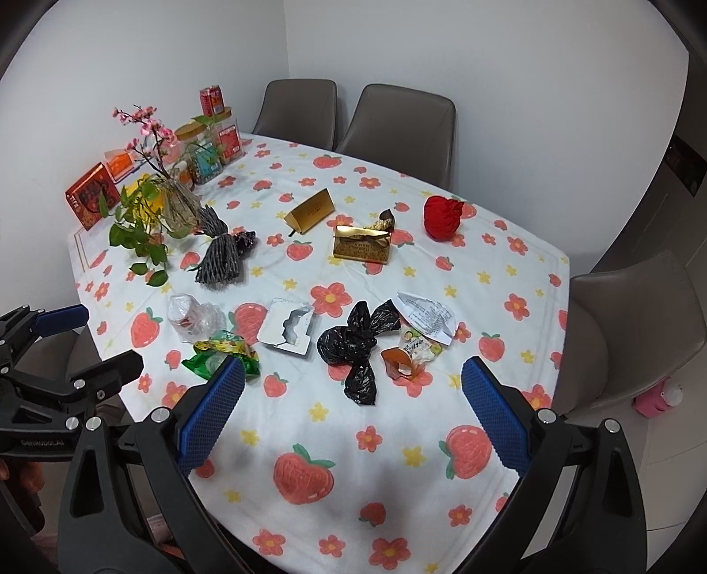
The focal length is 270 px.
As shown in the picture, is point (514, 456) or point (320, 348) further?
point (320, 348)

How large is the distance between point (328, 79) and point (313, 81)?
0.228ft

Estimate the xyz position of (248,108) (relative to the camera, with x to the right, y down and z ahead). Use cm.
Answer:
(-51.5, -85.6, 104.8)

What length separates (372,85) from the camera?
896 millimetres

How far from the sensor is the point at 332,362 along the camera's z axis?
0.363m

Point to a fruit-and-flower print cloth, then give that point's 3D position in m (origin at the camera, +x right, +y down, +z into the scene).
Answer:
(508, 274), at (0.308, -0.019, 0.478)

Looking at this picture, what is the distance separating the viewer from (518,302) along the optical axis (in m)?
0.439

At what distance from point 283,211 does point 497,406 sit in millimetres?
575

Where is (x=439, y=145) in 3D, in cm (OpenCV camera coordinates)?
(33.5, -54.6, 93.0)

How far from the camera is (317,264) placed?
1.594 ft

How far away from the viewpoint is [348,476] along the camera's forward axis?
28.3 cm

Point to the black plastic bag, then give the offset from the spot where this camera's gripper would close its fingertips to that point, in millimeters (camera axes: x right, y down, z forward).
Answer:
(358,349), offset (5, 51, 224)

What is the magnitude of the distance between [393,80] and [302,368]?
1136 millimetres

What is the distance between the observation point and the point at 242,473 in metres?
0.274

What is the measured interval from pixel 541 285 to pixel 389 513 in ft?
1.617

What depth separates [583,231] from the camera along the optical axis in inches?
33.74

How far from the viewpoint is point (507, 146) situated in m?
0.847

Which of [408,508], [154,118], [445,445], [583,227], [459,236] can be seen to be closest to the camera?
[408,508]

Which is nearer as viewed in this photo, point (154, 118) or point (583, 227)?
point (154, 118)
